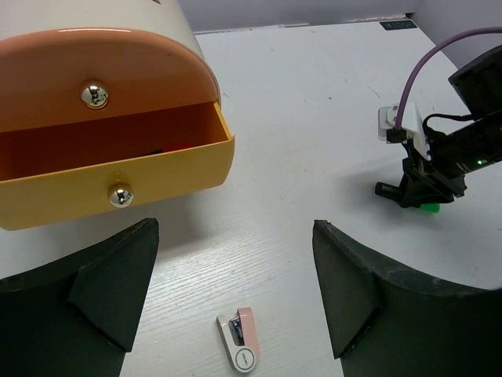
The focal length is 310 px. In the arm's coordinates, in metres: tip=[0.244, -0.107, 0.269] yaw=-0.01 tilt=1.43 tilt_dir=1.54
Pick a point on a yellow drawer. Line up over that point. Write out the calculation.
Yellow drawer: at (68, 190)
Where the gripper would land: (198, 315)
Offset right in the image ~ -0.127 m
Offset up in the image ~ 0.072 m
Image right, in the arm's axes = (cos(yaw), sin(yaw)) = (cos(-0.01), sin(-0.01)) = (1.000, -0.010)
Image up, in the arm's axes = (-sin(yaw), cos(yaw)) = (0.010, 1.000)
Move = offset right * image right + offset up * image up = -0.127 * (1.000, -0.010) + 0.072 * (0.010, 1.000) = (-0.126, 0.073) m
New position = tip + move = (0.244, -0.107) + (-0.126, 0.073) = (0.118, -0.034) m
Length of the move = sqrt((-0.126)**2 + 0.073**2) = 0.146 m
Lined up before moving (within 0.02 m)? 0.146 >= 0.02, so no
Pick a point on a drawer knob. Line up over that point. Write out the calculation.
Drawer knob: at (121, 196)
Where the gripper would land: (198, 315)
Offset right in the image ~ -0.085 m
Offset up in the image ~ 0.073 m
Image right, in the arm's axes = (cos(yaw), sin(yaw)) = (cos(-0.01), sin(-0.01)) = (1.000, -0.010)
Image up, in the arm's axes = (-sin(yaw), cos(yaw)) = (0.010, 1.000)
Move = offset right * image right + offset up * image up = -0.085 * (1.000, -0.010) + 0.073 * (0.010, 1.000) = (-0.084, 0.074) m
New position = tip + move = (0.244, -0.107) + (-0.084, 0.074) = (0.160, -0.033) m
Length of the move = sqrt((-0.084)**2 + 0.074**2) = 0.112 m
Lined up before moving (within 0.02 m)? 0.112 >= 0.02, so no
